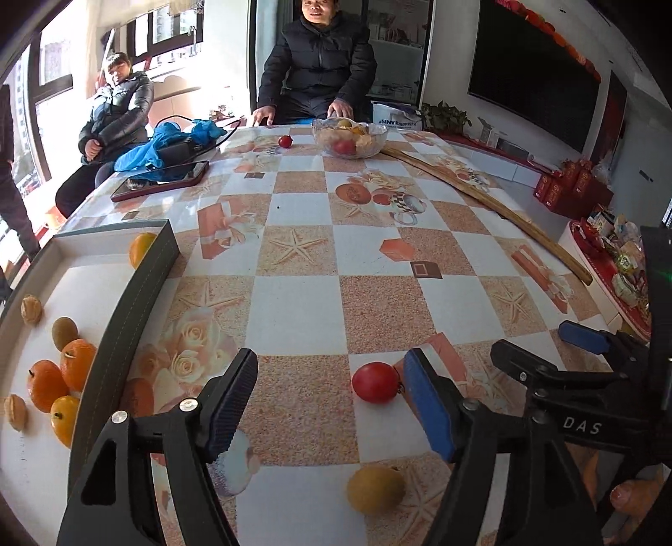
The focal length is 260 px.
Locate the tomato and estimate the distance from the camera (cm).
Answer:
(375, 382), 12.4 cm

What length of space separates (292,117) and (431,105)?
4.367 feet

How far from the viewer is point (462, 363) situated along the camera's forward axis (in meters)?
0.150

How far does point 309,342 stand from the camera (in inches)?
6.15

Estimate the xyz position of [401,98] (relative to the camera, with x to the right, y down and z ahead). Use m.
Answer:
(0.518, -1.367, 1.453)

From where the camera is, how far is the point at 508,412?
0.125 meters

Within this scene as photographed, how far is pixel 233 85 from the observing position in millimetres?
934

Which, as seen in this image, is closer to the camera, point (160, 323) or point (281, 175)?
point (160, 323)

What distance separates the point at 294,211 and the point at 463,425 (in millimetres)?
235

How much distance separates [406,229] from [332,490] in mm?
227

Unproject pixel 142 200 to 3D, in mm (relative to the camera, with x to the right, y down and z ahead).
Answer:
(-259, -119, 274)

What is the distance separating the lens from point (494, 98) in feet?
4.669

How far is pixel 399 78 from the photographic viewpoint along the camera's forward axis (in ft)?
4.552

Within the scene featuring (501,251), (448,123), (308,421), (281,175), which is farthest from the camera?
(448,123)

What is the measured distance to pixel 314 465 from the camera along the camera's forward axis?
107 mm

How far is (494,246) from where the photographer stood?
24.1cm

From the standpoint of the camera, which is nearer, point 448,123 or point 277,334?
point 277,334

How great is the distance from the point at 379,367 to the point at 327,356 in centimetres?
3.5
